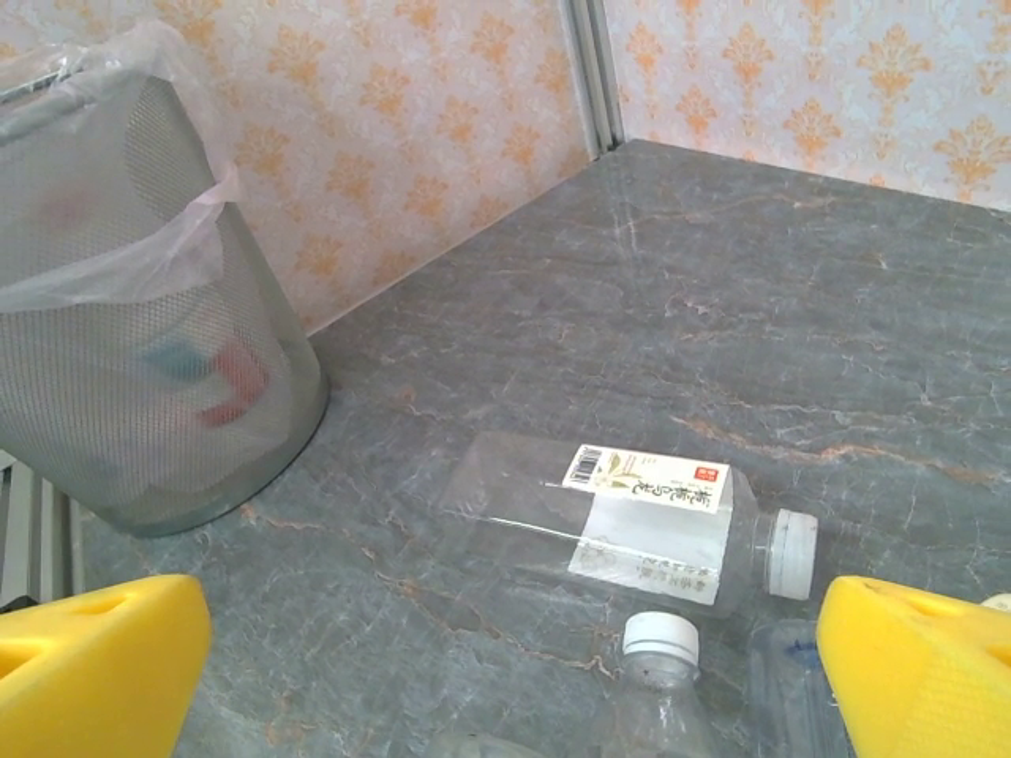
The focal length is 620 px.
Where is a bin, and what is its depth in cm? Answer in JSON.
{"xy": [95, 316], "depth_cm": 35.0}
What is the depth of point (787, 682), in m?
0.28
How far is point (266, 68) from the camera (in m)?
0.58
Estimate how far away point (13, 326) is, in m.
0.33
